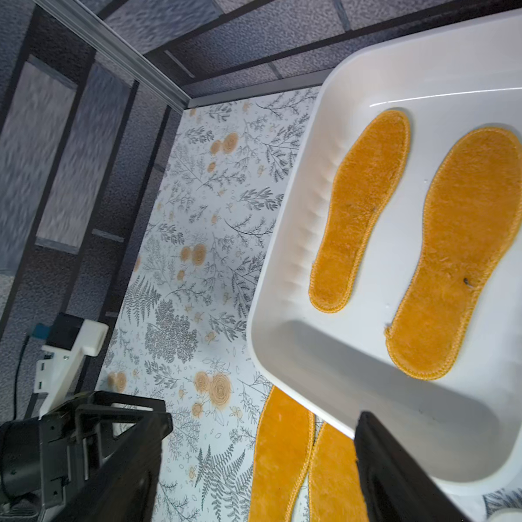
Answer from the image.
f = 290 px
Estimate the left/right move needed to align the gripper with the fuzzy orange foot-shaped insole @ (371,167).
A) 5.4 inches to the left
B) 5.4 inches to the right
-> B) 5.4 inches to the right
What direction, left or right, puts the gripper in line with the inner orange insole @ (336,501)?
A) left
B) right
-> B) right
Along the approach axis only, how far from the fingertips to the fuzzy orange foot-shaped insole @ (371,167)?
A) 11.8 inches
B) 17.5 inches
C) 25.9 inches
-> A) 11.8 inches
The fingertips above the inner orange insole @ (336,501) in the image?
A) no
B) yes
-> B) yes
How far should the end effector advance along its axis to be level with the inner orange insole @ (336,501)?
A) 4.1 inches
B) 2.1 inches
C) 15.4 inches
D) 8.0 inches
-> A) 4.1 inches
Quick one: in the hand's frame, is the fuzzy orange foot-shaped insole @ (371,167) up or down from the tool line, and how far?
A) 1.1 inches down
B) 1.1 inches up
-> B) 1.1 inches up
